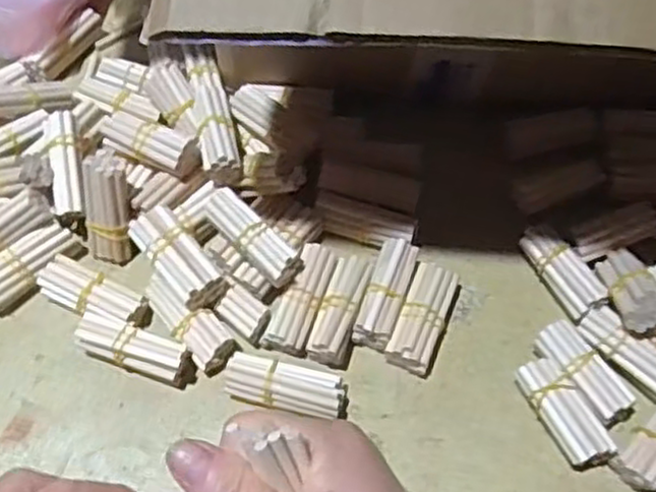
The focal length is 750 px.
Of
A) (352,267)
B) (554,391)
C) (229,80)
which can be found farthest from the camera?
(229,80)

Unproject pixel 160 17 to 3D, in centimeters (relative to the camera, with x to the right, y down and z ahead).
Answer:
(-6.4, -8.7, 28.5)

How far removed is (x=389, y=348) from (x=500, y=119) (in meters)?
0.153

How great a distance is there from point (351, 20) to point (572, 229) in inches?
7.50

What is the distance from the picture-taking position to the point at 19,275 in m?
0.390

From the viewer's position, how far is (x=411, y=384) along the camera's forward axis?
37.7cm

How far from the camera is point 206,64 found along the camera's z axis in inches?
18.12

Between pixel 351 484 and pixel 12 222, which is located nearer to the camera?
pixel 351 484

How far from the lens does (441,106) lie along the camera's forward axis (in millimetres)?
433

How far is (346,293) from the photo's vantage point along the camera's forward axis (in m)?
0.381

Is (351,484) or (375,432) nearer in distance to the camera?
(351,484)

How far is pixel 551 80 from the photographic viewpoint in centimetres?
42.7

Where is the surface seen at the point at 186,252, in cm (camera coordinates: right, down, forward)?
(-7.0, 0.3, 37.3)

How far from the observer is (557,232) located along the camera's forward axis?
1.326 feet

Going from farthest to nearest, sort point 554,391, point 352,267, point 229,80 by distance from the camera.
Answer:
point 229,80 > point 352,267 > point 554,391

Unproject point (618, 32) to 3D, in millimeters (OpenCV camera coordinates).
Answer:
(102, -75, 266)

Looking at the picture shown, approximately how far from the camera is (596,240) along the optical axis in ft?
1.313

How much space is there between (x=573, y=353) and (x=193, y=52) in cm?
28.1

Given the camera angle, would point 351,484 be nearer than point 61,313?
Yes

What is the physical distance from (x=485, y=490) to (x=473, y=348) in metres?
0.072

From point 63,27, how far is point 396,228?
0.252 meters

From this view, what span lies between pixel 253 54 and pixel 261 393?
0.203m

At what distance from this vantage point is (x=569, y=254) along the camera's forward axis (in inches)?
15.48
